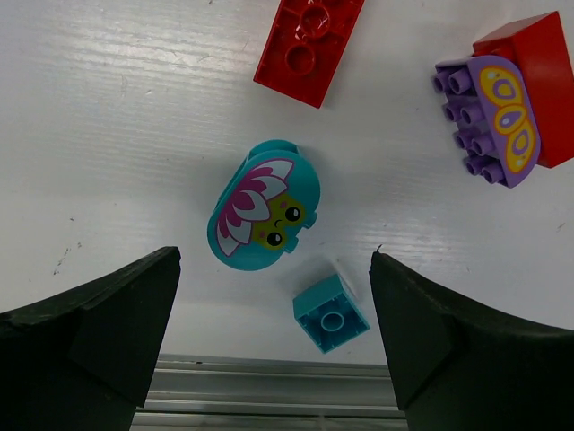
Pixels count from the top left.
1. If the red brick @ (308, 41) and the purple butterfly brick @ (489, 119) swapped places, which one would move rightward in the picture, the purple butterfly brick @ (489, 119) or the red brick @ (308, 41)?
the red brick
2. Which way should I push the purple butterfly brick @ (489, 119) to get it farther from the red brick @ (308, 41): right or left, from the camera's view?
right
